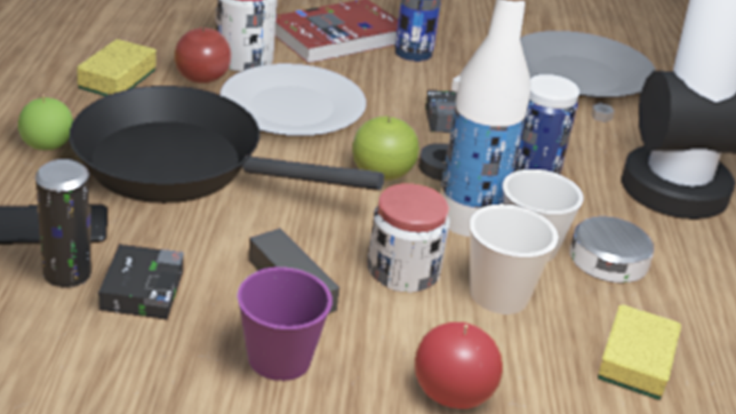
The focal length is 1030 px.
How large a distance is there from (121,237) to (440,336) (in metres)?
0.396

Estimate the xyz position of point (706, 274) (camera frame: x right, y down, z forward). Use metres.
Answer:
(0.371, 0.073, 1.215)

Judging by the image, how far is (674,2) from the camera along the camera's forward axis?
1870mm

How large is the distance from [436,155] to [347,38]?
0.324 metres

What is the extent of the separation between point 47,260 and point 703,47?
76.6cm

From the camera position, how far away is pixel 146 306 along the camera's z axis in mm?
1034

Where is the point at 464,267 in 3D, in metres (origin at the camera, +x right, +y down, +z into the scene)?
(0.105, 0.066, 1.175)

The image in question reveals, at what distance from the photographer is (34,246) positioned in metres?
1.116

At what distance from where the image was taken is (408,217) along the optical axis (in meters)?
1.076

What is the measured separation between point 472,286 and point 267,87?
49.3cm

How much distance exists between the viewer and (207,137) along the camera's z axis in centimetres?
133.6

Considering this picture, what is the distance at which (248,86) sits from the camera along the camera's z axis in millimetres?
1450

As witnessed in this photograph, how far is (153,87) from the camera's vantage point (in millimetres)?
1352

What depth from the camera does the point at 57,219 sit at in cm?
100.8

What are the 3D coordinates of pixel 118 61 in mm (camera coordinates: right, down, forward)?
(-353, -206, 1421)

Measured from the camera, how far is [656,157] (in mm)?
1310
